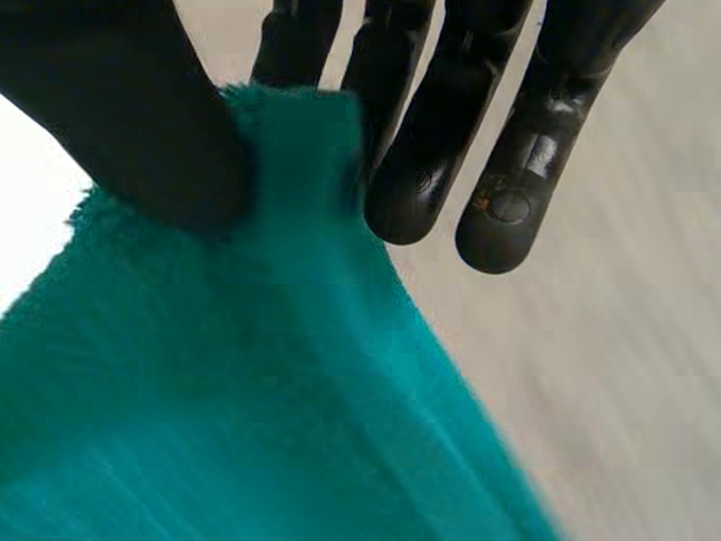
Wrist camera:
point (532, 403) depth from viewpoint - 23.4 inches
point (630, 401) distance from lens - 22.3 inches
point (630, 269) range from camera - 22.2 inches
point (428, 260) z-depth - 24.8 inches
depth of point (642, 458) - 22.2 inches
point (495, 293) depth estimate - 23.9 inches
